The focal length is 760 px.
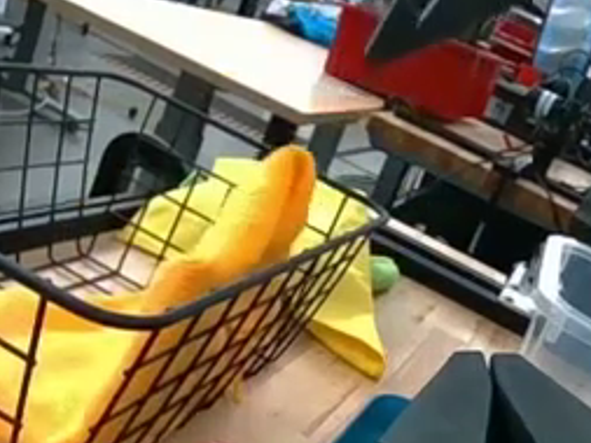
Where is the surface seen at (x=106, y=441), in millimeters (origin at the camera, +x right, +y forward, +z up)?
(-81, 345, -97)

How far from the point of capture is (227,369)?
1.350 feet

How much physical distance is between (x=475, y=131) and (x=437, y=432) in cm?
217.1

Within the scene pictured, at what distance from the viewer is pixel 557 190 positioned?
1.837 metres

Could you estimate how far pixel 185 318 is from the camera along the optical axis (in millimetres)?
286

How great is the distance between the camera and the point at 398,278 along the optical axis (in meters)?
0.727

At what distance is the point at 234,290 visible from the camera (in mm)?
308

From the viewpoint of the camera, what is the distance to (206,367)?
1.234 ft

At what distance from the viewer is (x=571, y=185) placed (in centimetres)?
189.1

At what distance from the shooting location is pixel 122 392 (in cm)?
31.8

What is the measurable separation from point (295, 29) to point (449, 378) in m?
3.129

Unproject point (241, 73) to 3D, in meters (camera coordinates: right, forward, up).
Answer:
(-0.106, 1.694, 0.318)

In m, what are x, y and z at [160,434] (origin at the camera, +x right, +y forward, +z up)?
(-0.066, 0.392, -0.108)

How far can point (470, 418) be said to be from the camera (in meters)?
0.079

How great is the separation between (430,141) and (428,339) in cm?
126.3
